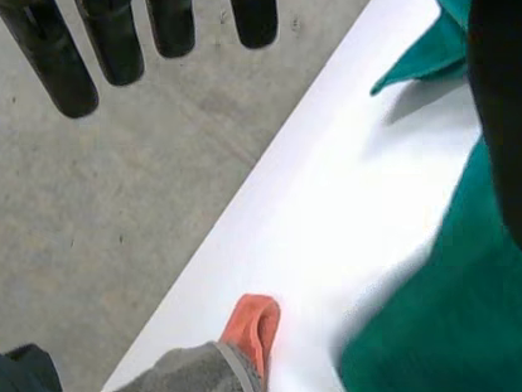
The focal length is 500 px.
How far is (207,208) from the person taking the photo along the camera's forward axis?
0.74 m

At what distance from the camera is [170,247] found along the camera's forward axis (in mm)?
723

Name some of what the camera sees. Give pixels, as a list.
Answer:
- green towel (488, 345)

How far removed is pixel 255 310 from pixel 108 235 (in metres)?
0.34

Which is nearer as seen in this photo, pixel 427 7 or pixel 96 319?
pixel 427 7

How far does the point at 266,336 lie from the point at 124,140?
40.2cm

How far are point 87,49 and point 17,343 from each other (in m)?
0.40

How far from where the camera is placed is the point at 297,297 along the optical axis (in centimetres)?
41.2

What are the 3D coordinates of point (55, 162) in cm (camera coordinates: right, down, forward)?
(-27.5, -4.5, 66.0)

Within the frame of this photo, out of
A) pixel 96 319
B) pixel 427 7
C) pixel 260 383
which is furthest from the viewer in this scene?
pixel 96 319

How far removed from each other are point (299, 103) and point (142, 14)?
26.4 cm

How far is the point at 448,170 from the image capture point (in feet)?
1.17

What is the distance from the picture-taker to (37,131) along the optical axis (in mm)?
650

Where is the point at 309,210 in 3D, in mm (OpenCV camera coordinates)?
(49, 14, 499)

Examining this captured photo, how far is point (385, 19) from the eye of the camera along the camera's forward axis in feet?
2.27

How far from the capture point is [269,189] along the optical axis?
25.15 inches

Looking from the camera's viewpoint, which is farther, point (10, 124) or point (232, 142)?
point (232, 142)

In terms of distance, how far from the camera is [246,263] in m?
0.54
